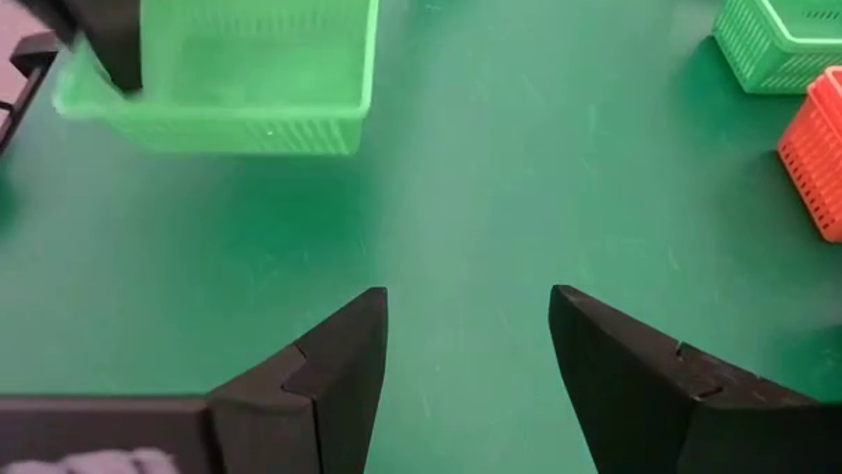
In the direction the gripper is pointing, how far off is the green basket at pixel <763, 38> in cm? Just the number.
28.4
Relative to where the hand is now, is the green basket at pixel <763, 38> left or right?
right
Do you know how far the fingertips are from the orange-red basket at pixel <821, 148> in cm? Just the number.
33.6
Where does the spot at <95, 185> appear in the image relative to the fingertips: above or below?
above
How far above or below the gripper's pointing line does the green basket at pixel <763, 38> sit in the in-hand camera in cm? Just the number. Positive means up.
7.2
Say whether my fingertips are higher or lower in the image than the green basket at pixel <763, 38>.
lower
